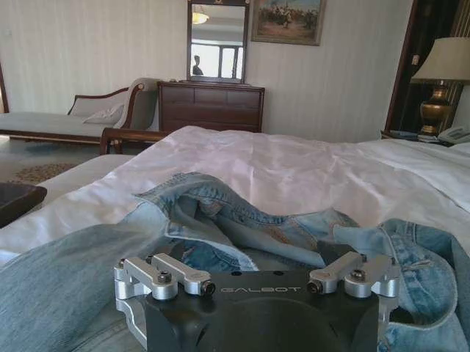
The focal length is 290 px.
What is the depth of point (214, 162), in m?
1.053
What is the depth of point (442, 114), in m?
2.261
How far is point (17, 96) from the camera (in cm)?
366.5
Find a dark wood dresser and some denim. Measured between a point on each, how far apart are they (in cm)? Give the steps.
Dark wood dresser: pixel (217, 106), depth ≈ 315.3 cm
Denim: pixel (57, 286), depth ≈ 25.4 cm
Difference across the image ≈ 89.4 cm
Depth difference = 315.3 − 25.4 = 289.9 cm
Total distance = √(difference across the image² + depth difference²) = √(89.4² + 289.9²) = 303.4 cm
